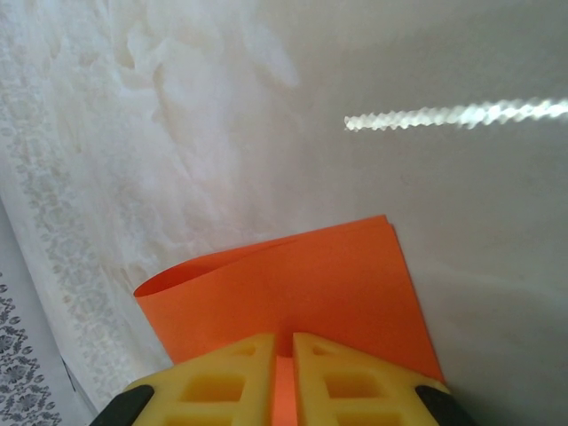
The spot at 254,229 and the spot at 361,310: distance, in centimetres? 3.4 cm
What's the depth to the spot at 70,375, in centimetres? 58.7 cm
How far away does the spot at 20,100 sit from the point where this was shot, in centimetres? 23.5 cm
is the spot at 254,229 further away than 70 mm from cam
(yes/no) yes
